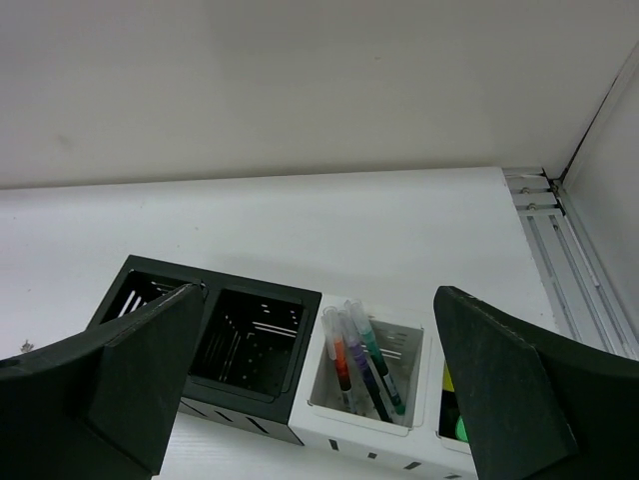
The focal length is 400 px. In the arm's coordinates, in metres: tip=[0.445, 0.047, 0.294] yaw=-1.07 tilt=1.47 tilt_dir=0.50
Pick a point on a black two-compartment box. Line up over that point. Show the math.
Black two-compartment box: at (211, 290)
Going straight down, the gripper lands at: (337, 431)
Gap right in the image ≈ -0.102 m
Gap up in the image ≈ 0.090 m
Image right, in the arm's axes = (cos(yaw), sin(yaw)) = (cos(-1.07), sin(-1.07)) = (0.480, -0.877)
Image up, in the arm's axes = (-sin(yaw), cos(yaw)) = (0.877, 0.480)
Move = gap right × image right + gap up × image up = -0.102 × (0.480, -0.877) + 0.090 × (0.877, 0.480) = (0.030, 0.133) m
Goal = tip + move = (0.445, 0.047) + (0.030, 0.133) = (0.475, 0.180) m
Distance to move = √(0.030² + 0.133²) = 0.136 m
Already lined up (within 0.02 m)? 0.136 ≥ 0.02, so no
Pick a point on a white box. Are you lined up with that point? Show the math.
White box: at (318, 375)
Going straight down, the gripper lands at: (337, 431)
Gap right in the image ≈ -0.011 m
Gap up in the image ≈ 0.018 m
Image right, in the arm's axes = (cos(yaw), sin(yaw)) = (cos(-1.07), sin(-1.07)) = (0.480, -0.877)
Image up, in the arm's axes = (-sin(yaw), cos(yaw)) = (0.877, 0.480)
Move = gap right × image right + gap up × image up = -0.011 × (0.480, -0.877) + 0.018 × (0.877, 0.480) = (0.011, 0.018) m
Goal = tip + move = (0.445, 0.047) + (0.011, 0.018) = (0.456, 0.065) m
Distance to move = √(0.011² + 0.018²) = 0.021 m
Lined up (within 0.02 m)? 0.021 ≥ 0.02, so no
